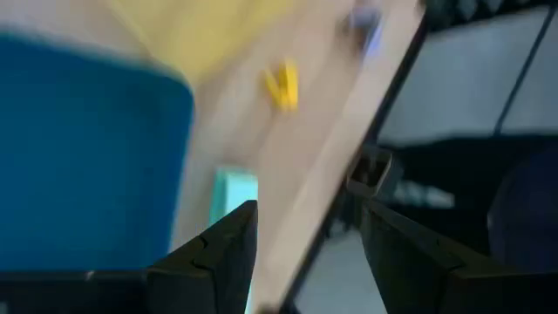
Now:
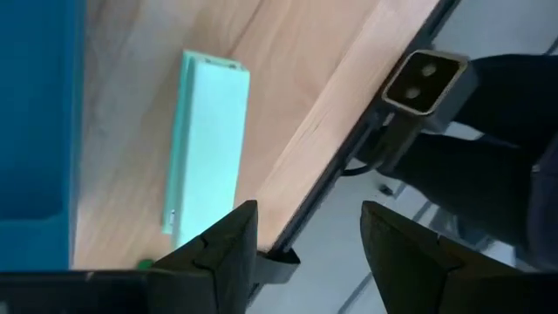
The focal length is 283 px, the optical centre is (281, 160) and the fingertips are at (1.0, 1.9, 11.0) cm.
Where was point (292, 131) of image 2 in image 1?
[289, 209]
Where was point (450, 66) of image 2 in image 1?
[383, 162]
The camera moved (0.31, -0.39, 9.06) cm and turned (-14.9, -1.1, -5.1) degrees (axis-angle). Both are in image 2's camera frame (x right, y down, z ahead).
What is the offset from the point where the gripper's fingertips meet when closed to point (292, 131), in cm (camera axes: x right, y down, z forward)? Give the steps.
Match in image 1: (289, 209)
Lens distortion: small
With the camera's turn undone = (289, 209) rotated by (14.9, 1.1, 5.1) degrees = (293, 136)
Disparity in y = 136 − 131 = 5 px, too small to triangulate
Depth by eye ≈ 20.6 cm
Right of the camera = (x − centre x) × depth ÷ focal length = (292 − 281) × 20.6 ÷ 283 = 0.8 cm
Down from the camera = (y − centre y) × depth ÷ focal length = (131 − 160) × 20.6 ÷ 283 = -2.1 cm
From the fingertips = (right, down, depth) − fingertips = (0.8, -2.1, 20.6) − (1.0, 1.9, 11.0) = (-0.2, -4.0, 9.6) cm
Would the fingertips close on that exact spot? no
